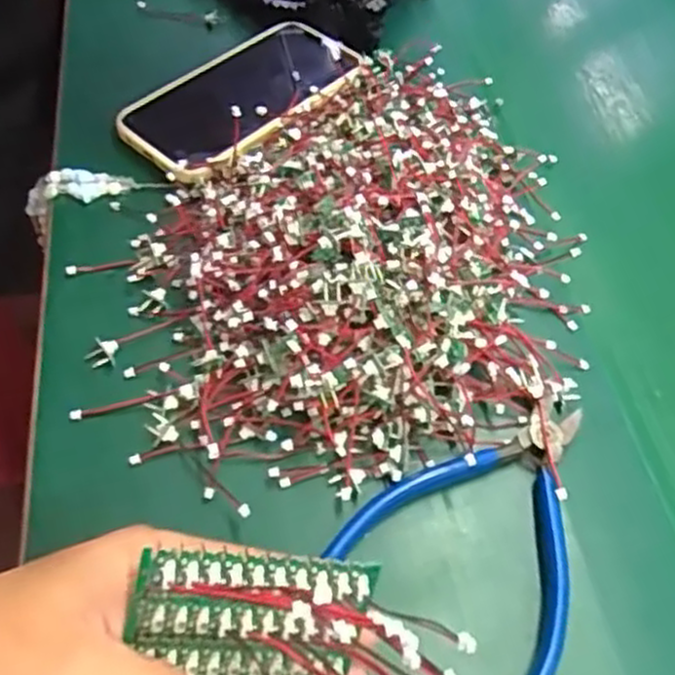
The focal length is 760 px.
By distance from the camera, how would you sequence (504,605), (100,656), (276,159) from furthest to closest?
(276,159) > (504,605) > (100,656)

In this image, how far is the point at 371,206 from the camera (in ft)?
1.300

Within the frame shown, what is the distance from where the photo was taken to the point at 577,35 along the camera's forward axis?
4.267 feet

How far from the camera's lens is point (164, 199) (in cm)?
45.6

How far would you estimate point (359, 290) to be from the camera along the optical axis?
1.225 ft

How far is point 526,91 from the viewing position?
1.367 metres

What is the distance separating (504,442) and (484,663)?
99 mm

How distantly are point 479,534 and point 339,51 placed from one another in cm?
35.4

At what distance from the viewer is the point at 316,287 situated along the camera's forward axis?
38.2 cm

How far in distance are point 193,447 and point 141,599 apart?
116 mm

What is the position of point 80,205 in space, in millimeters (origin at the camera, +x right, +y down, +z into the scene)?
(-155, -80, 452)

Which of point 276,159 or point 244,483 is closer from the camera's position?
point 244,483

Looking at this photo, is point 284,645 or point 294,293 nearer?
point 284,645

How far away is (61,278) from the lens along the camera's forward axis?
16.52 inches

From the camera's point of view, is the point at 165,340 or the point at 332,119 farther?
the point at 332,119

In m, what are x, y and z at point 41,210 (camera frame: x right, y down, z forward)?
(-0.184, -0.079, 0.464)

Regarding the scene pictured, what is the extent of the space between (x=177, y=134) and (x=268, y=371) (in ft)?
0.689

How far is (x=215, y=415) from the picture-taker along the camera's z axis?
1.236 feet

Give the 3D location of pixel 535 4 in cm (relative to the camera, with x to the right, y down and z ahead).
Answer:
(33.1, -55.6, 123.2)

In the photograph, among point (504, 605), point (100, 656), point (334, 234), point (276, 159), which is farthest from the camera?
point (276, 159)

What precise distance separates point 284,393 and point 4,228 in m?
0.477

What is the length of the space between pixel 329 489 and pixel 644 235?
132.6cm

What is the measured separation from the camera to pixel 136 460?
370 mm
